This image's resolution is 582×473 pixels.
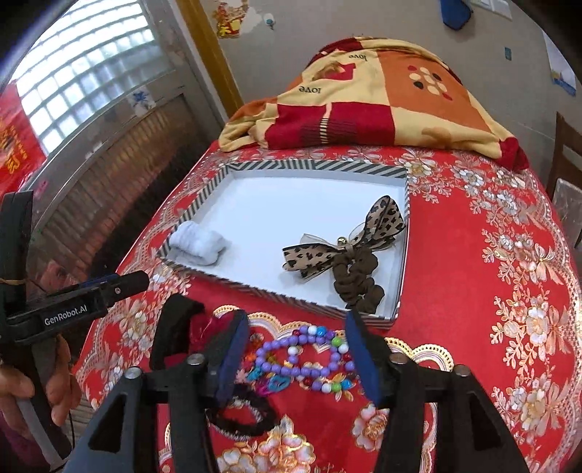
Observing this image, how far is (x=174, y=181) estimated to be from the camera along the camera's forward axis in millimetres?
606

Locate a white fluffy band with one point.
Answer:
[198,242]

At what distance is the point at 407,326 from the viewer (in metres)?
0.196

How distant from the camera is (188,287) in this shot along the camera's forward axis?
294 millimetres

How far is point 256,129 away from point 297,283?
0.401m

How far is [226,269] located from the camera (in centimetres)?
29.2

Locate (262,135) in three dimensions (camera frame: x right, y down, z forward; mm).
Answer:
(-69, -274, 447)

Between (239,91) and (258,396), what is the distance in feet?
3.182

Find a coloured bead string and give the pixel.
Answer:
(302, 360)

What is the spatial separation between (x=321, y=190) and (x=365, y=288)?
18.5 cm

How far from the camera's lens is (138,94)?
0.379 meters

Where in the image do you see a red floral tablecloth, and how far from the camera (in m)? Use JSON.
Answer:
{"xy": [473, 262], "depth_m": 0.208}

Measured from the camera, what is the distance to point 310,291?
24.3cm

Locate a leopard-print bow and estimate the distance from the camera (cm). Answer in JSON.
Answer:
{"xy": [346, 247], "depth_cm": 24.1}

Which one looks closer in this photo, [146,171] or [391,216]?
[391,216]

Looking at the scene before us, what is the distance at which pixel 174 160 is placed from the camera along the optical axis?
1.922 feet

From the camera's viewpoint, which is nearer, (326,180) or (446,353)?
(446,353)

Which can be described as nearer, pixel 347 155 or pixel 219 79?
pixel 347 155

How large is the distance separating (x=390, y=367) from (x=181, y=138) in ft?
2.555

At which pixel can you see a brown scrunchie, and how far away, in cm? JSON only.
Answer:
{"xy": [358, 280], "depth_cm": 21.3}

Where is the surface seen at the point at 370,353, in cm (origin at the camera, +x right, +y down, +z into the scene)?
(3.1, 3.8, 8.1)

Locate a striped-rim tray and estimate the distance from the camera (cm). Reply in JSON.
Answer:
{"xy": [313, 166], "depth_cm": 34.0}

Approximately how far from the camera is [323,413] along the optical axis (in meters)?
0.170
